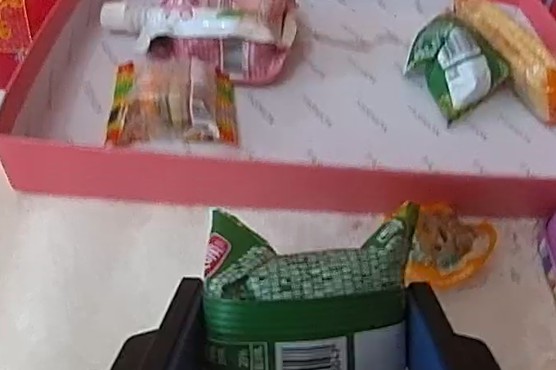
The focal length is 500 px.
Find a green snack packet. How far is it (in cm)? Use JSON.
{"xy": [311, 326], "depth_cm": 9.9}
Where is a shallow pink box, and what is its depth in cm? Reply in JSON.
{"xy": [343, 134], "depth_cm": 22.7}
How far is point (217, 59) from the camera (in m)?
0.230
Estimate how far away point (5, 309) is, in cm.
14.9
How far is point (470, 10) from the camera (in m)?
0.259
